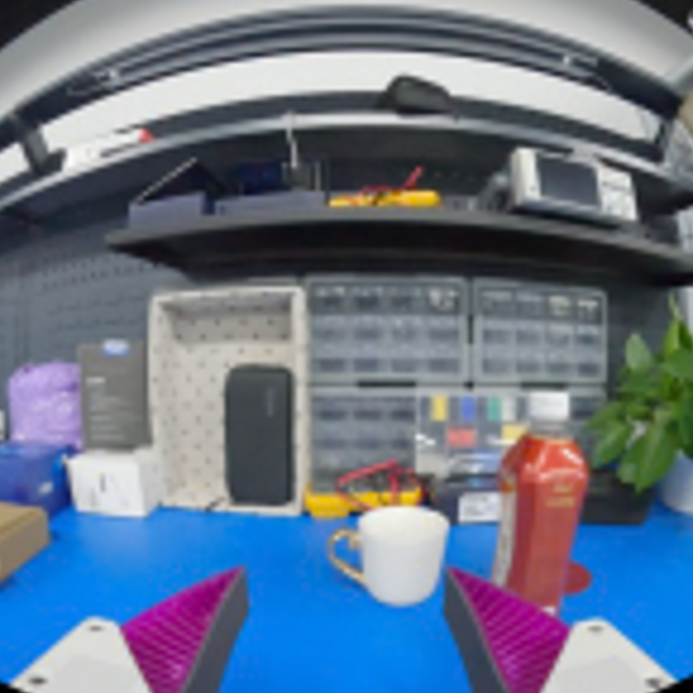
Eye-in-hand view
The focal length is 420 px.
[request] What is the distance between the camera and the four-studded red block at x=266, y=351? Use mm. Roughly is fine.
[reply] four-studded red block not visible
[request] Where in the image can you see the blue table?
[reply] x=332, y=681
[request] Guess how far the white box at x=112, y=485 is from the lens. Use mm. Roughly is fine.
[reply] 568 mm
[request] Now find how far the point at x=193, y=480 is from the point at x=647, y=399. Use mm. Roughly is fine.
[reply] 808 mm
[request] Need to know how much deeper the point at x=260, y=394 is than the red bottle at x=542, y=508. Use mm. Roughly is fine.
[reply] 381 mm
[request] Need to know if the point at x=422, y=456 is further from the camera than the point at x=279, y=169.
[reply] no
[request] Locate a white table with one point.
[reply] not found
